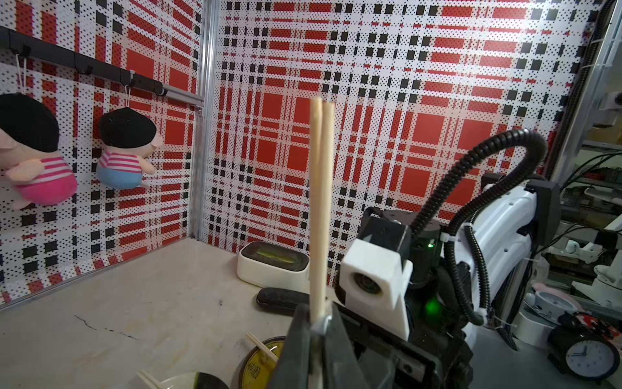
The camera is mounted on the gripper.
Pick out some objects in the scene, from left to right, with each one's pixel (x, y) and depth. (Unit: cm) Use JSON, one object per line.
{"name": "plush doll", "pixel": [129, 136], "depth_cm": 48.4}
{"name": "white digital clock", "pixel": [262, 264], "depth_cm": 56.5}

